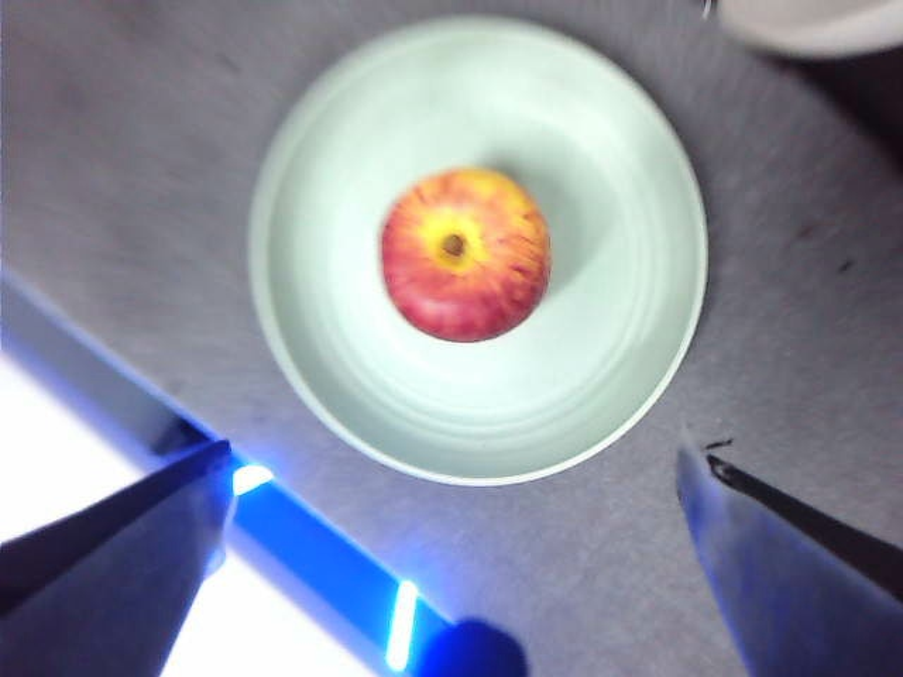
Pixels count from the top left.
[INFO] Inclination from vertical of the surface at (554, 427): 53 degrees
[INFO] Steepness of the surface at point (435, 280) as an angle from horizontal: 7 degrees
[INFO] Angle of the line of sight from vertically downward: 8 degrees
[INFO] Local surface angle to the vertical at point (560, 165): 84 degrees
